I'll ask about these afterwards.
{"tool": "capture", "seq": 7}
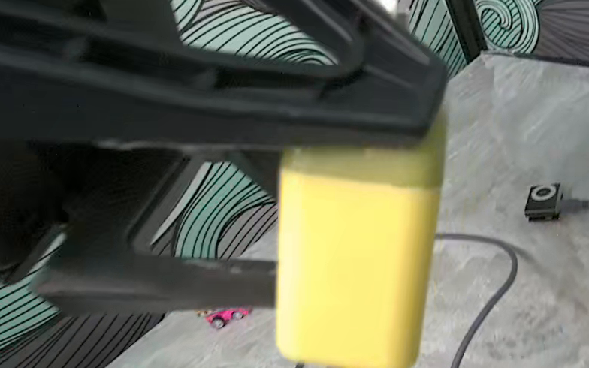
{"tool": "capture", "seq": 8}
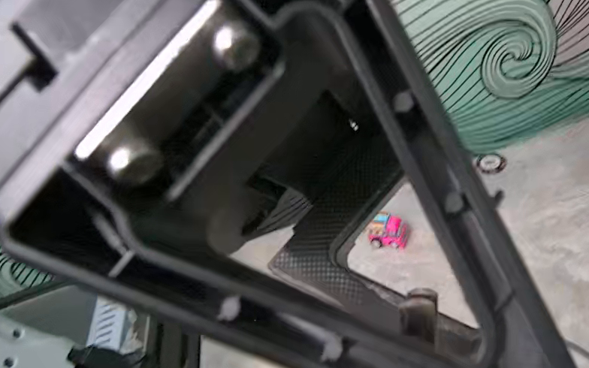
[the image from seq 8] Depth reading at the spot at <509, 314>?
2.8 inches from the camera.
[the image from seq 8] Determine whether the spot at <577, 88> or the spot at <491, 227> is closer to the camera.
The nearer one is the spot at <491, 227>.
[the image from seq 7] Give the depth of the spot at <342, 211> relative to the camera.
It's 3.3 inches away.
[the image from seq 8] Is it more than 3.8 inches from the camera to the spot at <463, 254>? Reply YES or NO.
NO.
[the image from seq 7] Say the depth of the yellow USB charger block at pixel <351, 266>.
3.4 inches or so.
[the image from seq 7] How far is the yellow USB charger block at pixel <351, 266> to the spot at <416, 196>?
Best guess: 0.6 inches.
